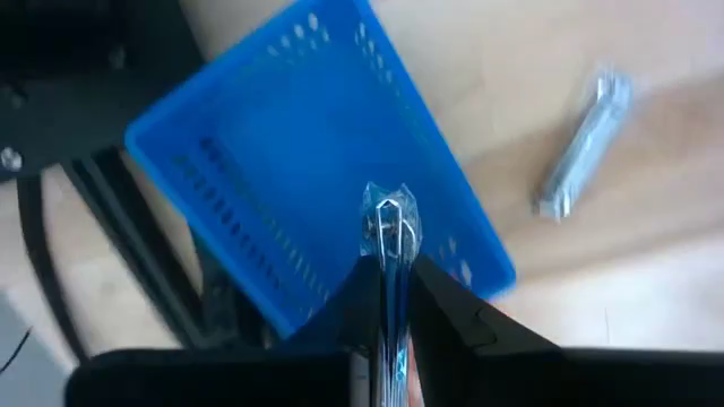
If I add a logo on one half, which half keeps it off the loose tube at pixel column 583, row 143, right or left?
Left
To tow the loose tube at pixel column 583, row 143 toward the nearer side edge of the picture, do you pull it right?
Yes
